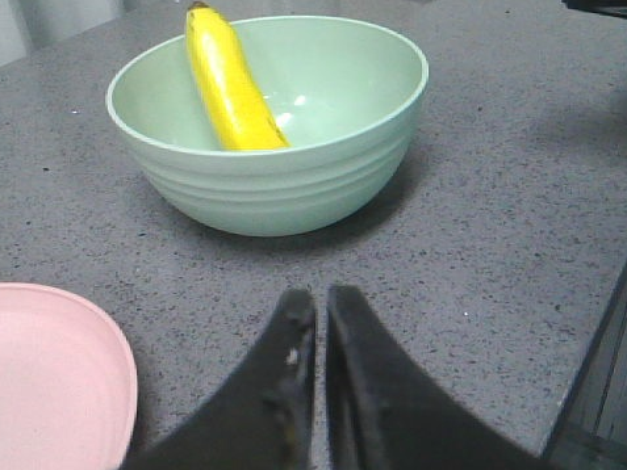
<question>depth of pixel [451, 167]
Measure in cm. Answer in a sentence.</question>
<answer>In camera coordinates, pixel [451, 167] has a depth of 47.6 cm.</answer>
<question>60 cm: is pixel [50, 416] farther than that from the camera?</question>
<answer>no</answer>
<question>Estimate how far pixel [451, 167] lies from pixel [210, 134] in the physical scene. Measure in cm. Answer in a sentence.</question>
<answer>Taking depth into account, pixel [210, 134] and pixel [451, 167] are 17.9 cm apart.</answer>
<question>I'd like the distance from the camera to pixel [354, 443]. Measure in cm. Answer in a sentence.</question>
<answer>Relative to the camera, pixel [354, 443] sits at a depth of 7.5 cm.</answer>
